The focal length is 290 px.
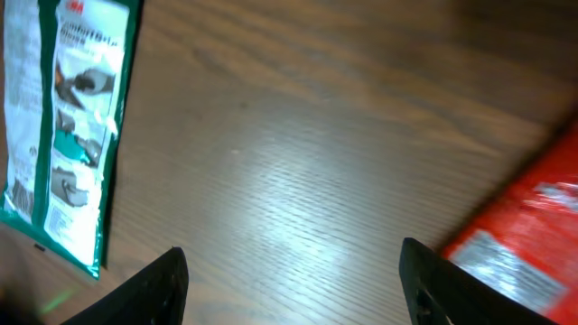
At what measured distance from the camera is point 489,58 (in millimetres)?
155

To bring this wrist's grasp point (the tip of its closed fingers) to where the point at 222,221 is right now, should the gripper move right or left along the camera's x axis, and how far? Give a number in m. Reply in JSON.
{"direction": "left", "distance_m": 0.052}

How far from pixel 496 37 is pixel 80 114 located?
0.955 feet

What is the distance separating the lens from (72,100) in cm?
23.5

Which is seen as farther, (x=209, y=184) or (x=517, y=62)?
(x=209, y=184)

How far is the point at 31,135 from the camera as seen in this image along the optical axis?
271 mm

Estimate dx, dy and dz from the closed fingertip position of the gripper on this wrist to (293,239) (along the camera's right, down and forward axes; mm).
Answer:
(6, 24, 126)

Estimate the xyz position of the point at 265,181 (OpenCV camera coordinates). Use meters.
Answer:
(-0.016, 0.015, 0.216)

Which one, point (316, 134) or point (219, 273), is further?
point (219, 273)

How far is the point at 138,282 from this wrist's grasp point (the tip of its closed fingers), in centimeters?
4.3

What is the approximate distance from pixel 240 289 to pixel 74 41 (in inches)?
9.30

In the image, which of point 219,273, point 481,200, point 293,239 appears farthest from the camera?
point 219,273

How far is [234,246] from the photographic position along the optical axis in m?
0.240

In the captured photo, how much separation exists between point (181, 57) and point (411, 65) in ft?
0.517

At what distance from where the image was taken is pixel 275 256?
0.230 metres

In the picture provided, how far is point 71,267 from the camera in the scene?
1.054 ft

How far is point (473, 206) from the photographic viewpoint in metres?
0.175

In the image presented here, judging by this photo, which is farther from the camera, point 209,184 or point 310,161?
point 209,184

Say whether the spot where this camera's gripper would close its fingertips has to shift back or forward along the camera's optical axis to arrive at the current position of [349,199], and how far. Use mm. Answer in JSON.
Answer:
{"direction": "forward", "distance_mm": 104}

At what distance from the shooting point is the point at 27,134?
0.273m

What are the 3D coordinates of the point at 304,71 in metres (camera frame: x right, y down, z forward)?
(0.012, -0.057, 0.188)

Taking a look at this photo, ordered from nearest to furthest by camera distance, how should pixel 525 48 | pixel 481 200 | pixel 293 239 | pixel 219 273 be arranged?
pixel 525 48 → pixel 481 200 → pixel 293 239 → pixel 219 273

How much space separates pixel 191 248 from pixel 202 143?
0.319 feet

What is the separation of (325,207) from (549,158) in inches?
4.99

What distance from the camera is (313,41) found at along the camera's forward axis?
0.182m

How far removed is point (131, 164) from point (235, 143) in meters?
0.107

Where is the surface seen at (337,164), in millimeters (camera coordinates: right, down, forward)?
(34, 2, 196)
